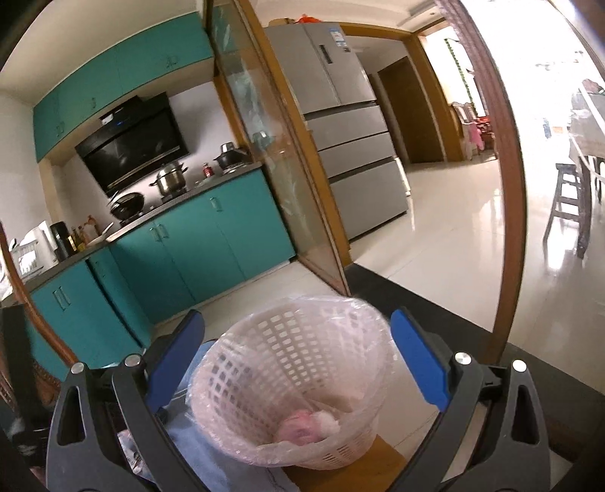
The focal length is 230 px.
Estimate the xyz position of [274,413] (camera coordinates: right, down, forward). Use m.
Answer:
(-0.045, 0.310, 0.347)

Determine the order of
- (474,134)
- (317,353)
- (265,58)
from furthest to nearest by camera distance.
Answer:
(474,134) → (265,58) → (317,353)

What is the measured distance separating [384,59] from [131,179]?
14.082 ft

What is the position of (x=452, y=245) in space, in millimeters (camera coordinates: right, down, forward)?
(922, -3, 1190)

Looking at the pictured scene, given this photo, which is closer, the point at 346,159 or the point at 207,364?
the point at 207,364

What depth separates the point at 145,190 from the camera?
1.61 meters

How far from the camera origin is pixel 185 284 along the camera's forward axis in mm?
1521

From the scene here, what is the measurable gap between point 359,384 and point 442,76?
4.36 metres

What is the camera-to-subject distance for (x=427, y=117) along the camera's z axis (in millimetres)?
3053

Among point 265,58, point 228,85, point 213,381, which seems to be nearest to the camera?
point 213,381

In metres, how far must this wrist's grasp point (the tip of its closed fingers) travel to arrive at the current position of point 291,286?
1.37

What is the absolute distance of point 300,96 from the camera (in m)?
1.36

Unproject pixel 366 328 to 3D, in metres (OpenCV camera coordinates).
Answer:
(0.097, 0.120, 0.311)

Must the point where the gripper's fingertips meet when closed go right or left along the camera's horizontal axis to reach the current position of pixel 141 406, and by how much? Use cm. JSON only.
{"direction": "left", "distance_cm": 4.8}

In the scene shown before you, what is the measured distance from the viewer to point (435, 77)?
2475 mm

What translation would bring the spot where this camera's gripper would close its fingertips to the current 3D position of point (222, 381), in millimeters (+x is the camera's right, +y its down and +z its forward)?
(-120, 173, 173)

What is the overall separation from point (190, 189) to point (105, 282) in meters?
1.10

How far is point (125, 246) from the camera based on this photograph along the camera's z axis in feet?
4.28

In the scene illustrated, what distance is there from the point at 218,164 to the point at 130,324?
4.784 ft

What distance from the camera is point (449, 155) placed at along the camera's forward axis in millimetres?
3055

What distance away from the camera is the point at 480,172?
7.080 ft

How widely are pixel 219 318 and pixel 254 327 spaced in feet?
3.78

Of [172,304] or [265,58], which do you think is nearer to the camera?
[265,58]

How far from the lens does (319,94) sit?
1394 millimetres

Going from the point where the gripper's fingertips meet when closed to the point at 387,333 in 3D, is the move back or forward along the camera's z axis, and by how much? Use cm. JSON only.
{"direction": "forward", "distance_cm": 12.4}

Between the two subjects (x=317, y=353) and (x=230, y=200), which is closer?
(x=317, y=353)

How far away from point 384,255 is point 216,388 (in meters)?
1.30
